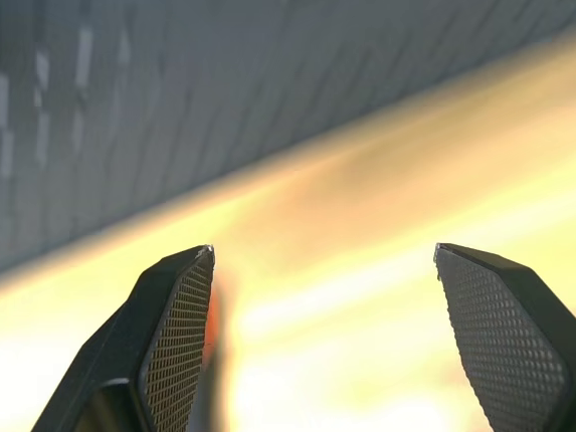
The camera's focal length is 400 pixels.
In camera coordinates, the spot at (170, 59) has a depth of 191 mm.
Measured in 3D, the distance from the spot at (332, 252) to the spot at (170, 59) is 127 mm.
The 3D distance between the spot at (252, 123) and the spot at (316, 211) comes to 63 mm.
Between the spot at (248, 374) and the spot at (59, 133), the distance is 160 mm.
